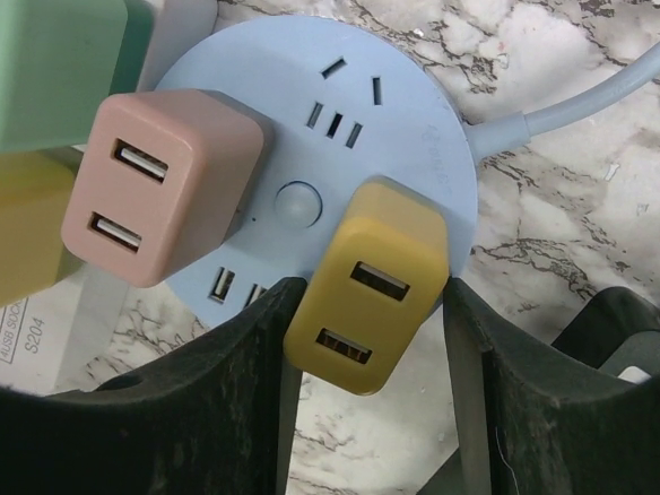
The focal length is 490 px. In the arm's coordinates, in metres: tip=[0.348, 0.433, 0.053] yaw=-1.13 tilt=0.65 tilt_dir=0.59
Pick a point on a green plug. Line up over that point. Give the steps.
Green plug: at (31, 34)
Where the gripper would land: (374, 288)
Gap right in the picture ~ -0.062 m
Gap up in the picture ~ 0.068 m
Picture right, in the arm's axes = (cos(yaw), sin(yaw)) = (cos(-1.13), sin(-1.13)) = (0.427, -0.904)
Picture up, in the arm's axes = (-sin(yaw), cos(yaw)) = (0.904, 0.427)
Move = gap right * picture right + gap up * picture up = -0.062 * (0.427, -0.904) + 0.068 * (0.904, 0.427) = (0.035, 0.085) m
Goal = tip + move = (0.348, 0.433) + (0.035, 0.085) = (0.383, 0.518) m
Distance to move = sqrt(0.035**2 + 0.085**2) = 0.092 m
Lined up before the move (within 0.02 m)? 0.092 >= 0.02, so no
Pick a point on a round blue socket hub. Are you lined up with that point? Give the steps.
Round blue socket hub: at (363, 115)
Where the gripper would land: (374, 288)
Gap right in the picture ~ -0.003 m
Gap up in the picture ~ 0.051 m
Picture right, in the arm's axes = (cos(yaw), sin(yaw)) = (cos(-1.13), sin(-1.13)) = (0.427, -0.904)
Picture up, in the arm's axes = (-sin(yaw), cos(yaw)) = (0.904, 0.427)
Move = gap right * picture right + gap up * picture up = -0.003 * (0.427, -0.904) + 0.051 * (0.904, 0.427) = (0.045, 0.024) m
Goal = tip + move = (0.348, 0.433) + (0.045, 0.024) = (0.393, 0.457) m
Distance to move = sqrt(0.045**2 + 0.024**2) = 0.051 m
Lined up (within 0.02 m)? 0.051 >= 0.02, so no
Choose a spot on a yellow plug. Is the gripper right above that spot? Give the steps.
Yellow plug: at (380, 277)
Where the gripper would land: (374, 288)
Gap right in the picture ~ 0.008 m
Gap up in the picture ~ 0.016 m
Picture right, in the arm's axes = (cos(yaw), sin(yaw)) = (cos(-1.13), sin(-1.13)) = (0.427, -0.904)
Picture up, in the arm's axes = (-sin(yaw), cos(yaw)) = (0.904, 0.427)
Move = gap right * picture right + gap up * picture up = 0.008 * (0.427, -0.904) + 0.016 * (0.904, 0.427) = (0.018, 0.000) m
Goal = tip + move = (0.348, 0.433) + (0.018, 0.000) = (0.366, 0.433) m
Distance to move = sqrt(0.018**2 + 0.000**2) = 0.018 m
Lined up (within 0.02 m)? 0.018 < 0.02, so yes
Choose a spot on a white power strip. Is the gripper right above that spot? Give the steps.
White power strip: at (34, 341)
Where the gripper would land: (374, 288)
Gap right in the picture ~ -0.123 m
Gap up in the picture ~ -0.026 m
Picture right, in the arm's axes = (cos(yaw), sin(yaw)) = (cos(-1.13), sin(-1.13)) = (0.427, -0.904)
Picture up, in the arm's axes = (-sin(yaw), cos(yaw)) = (0.904, 0.427)
Move = gap right * picture right + gap up * picture up = -0.123 * (0.427, -0.904) + (-0.026) * (0.904, 0.427) = (-0.076, 0.100) m
Goal = tip + move = (0.348, 0.433) + (-0.076, 0.100) = (0.272, 0.533) m
Distance to move = sqrt((-0.076)**2 + 0.100**2) = 0.126 m
Lined up (within 0.02 m)? 0.126 >= 0.02, so no
